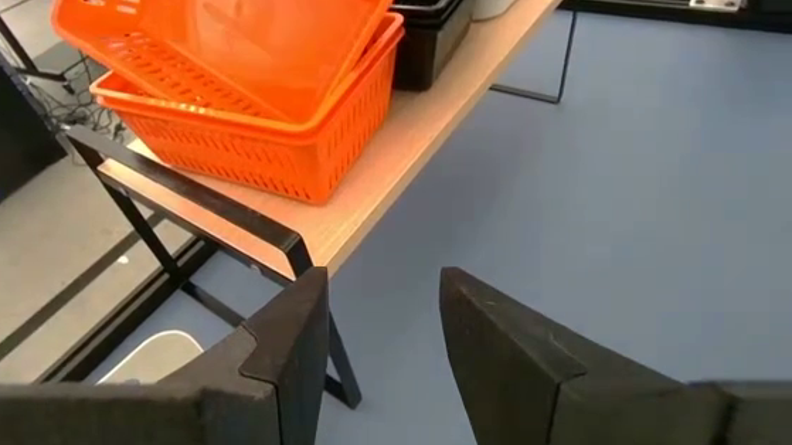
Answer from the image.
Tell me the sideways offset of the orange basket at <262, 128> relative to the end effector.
Left 47 mm.
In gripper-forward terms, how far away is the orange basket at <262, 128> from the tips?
115 mm.
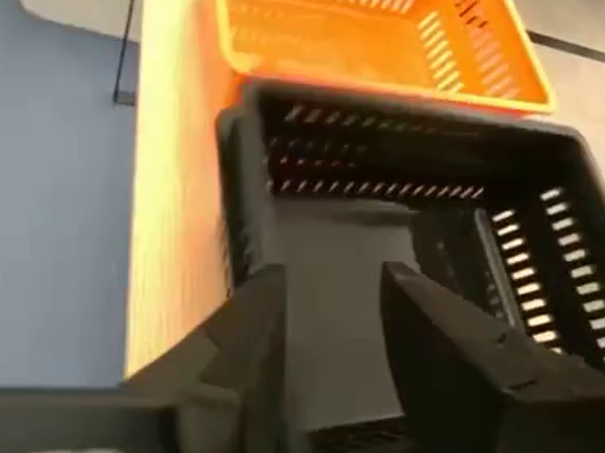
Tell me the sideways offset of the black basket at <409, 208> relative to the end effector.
Right 49 mm.
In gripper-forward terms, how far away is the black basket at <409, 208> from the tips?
128 mm.
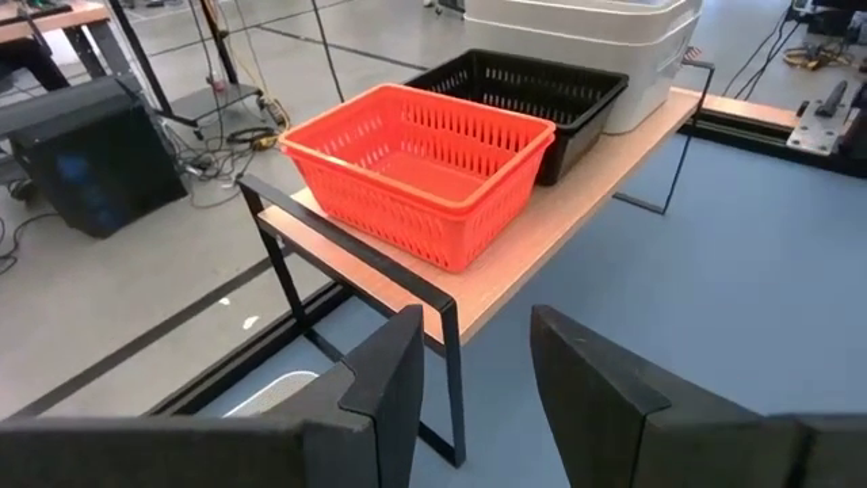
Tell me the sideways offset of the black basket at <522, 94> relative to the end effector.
Right 69 mm.
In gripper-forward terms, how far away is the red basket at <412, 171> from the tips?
265 mm.
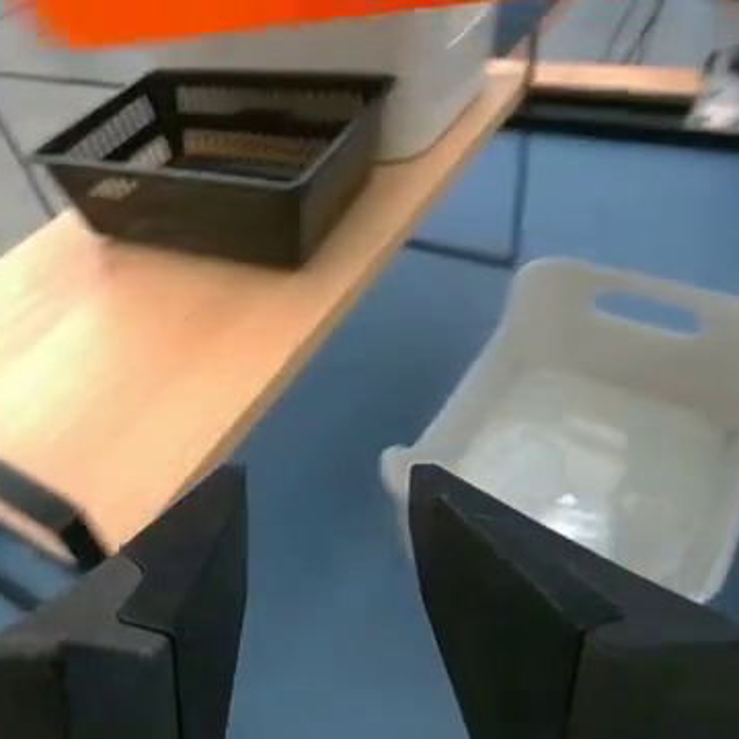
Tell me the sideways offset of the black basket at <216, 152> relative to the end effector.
Left 45 mm.
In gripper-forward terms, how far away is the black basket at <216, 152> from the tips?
331 mm.
